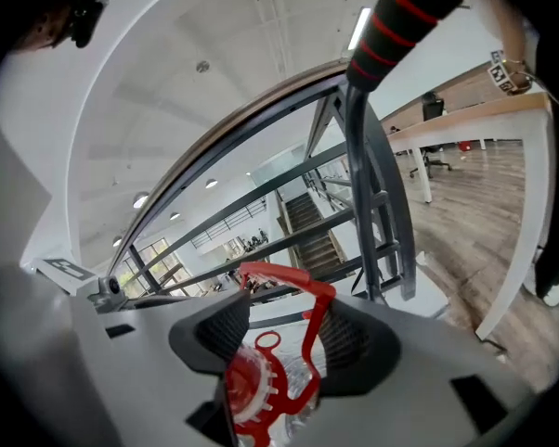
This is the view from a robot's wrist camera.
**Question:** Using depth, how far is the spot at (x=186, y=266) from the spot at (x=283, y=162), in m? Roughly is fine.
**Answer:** 7.9

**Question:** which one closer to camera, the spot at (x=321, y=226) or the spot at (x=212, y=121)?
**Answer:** spot at (x=321, y=226)

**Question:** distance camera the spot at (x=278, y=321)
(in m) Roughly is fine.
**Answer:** 0.6

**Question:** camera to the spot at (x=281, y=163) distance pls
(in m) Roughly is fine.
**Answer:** 6.6

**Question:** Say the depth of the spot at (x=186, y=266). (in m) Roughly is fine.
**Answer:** 7.1

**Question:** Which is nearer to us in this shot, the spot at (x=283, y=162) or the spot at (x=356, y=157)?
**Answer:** spot at (x=356, y=157)

